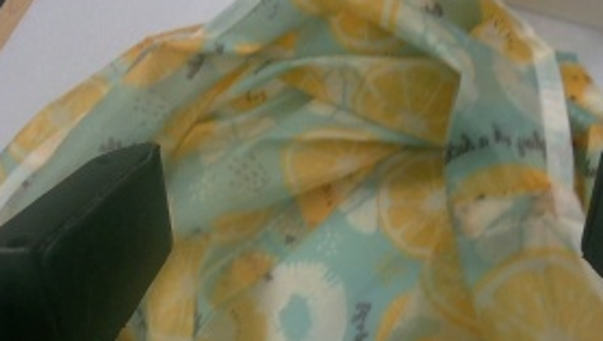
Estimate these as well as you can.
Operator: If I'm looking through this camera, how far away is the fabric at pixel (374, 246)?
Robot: 0.195 m
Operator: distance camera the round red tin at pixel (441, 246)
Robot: no round red tin in this image
